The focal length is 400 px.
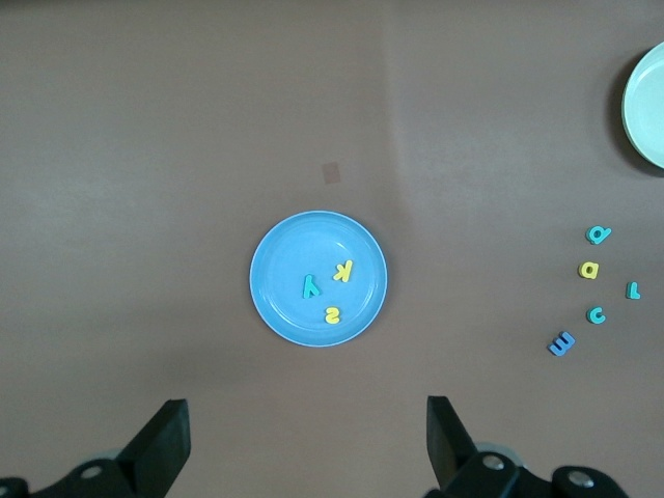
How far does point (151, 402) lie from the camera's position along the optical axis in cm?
60.9

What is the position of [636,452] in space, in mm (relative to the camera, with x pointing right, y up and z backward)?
(479, -317, -636)

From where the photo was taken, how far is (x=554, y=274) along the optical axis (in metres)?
0.614

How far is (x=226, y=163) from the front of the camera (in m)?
0.590

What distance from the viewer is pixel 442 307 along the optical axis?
0.612m

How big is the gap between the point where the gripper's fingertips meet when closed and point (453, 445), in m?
0.067

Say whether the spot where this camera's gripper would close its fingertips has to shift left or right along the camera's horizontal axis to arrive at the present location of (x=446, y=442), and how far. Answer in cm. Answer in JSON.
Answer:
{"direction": "right", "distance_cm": 4.4}

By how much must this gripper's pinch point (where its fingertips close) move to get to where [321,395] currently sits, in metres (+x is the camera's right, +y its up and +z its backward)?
(-0.011, -0.156, -0.451)

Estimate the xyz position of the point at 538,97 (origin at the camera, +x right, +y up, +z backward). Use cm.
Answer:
(30.5, 23.4, -59.7)

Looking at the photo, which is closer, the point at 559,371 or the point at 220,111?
the point at 220,111

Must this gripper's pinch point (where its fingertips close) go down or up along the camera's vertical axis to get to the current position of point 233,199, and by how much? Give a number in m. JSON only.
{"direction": "up", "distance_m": 0.142}

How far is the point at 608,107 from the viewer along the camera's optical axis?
0.600 m

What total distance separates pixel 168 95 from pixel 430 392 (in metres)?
0.592

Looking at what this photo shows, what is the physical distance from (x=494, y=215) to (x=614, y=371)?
1.036ft

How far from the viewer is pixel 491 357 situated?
0.619 metres

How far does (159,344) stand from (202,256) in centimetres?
15.0

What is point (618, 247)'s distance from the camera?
614mm

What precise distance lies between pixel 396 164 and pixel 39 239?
540 millimetres

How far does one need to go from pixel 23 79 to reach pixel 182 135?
9.36 inches

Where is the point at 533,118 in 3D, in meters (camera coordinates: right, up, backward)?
(0.298, 0.202, -0.598)

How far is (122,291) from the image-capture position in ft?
1.960

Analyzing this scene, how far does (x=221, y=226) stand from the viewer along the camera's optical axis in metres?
0.596

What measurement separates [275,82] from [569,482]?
594 mm
